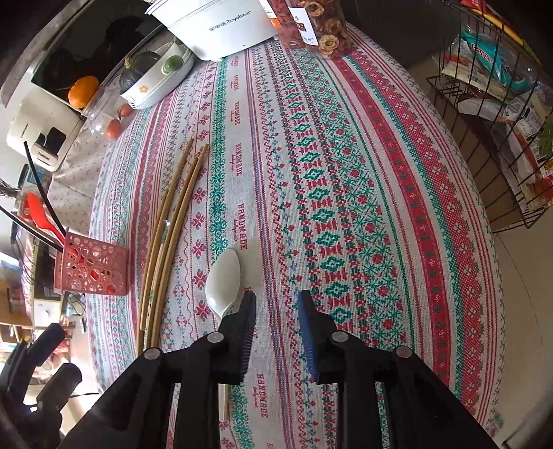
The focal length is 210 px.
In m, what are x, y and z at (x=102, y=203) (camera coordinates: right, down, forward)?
(-0.333, -0.076, 0.298)

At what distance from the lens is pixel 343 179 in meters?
0.150

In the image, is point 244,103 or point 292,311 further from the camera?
point 244,103

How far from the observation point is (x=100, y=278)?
191 mm

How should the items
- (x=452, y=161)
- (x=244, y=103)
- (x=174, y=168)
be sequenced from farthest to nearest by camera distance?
(x=174, y=168) → (x=244, y=103) → (x=452, y=161)

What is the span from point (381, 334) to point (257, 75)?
307 millimetres

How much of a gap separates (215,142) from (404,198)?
19.8cm

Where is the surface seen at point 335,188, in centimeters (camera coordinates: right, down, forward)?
(4.3, -4.1, 15.2)

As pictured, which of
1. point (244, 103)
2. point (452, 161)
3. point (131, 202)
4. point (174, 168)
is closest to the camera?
point (452, 161)

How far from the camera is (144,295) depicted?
20.0 centimetres

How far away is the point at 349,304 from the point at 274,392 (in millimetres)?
89

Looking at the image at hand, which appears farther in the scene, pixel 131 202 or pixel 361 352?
pixel 131 202

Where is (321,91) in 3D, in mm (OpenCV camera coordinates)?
(44, -156, 175)

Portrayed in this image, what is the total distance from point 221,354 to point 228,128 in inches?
8.73

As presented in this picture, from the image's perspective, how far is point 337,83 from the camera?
17.0 centimetres

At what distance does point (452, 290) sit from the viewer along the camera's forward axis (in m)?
0.102

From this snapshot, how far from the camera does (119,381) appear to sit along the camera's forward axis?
4.7 cm

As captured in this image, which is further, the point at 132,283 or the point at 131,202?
the point at 131,202

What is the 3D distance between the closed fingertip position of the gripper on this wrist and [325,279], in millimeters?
36

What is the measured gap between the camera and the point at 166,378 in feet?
0.200

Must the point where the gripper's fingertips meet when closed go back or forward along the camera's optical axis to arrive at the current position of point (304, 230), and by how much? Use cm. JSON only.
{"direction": "forward", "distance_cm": 2.5}

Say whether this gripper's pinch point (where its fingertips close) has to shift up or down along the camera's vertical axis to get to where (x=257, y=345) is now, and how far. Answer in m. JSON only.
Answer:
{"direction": "down", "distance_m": 0.042}

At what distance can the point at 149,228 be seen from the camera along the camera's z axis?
0.744ft

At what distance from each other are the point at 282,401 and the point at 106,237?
0.355m

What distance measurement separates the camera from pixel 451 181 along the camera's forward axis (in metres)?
0.113

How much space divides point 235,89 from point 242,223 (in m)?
0.193

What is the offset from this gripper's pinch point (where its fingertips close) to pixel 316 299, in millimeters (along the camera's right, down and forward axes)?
(25, 2, 12)
